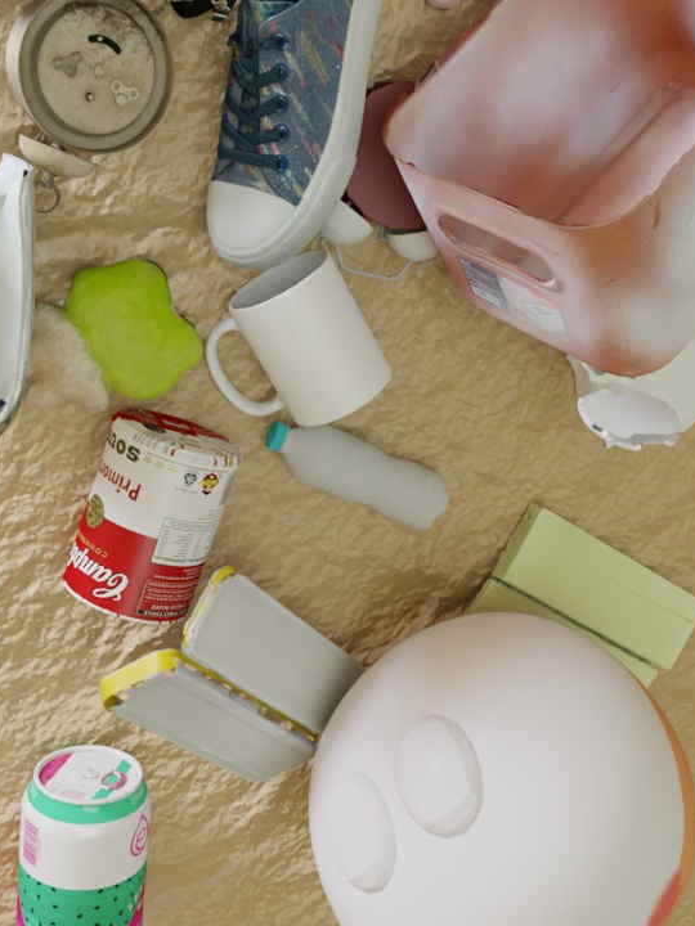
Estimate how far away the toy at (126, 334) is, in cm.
74.8
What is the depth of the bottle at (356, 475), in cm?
82.6
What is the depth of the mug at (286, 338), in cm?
77.7
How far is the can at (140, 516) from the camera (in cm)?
76.9
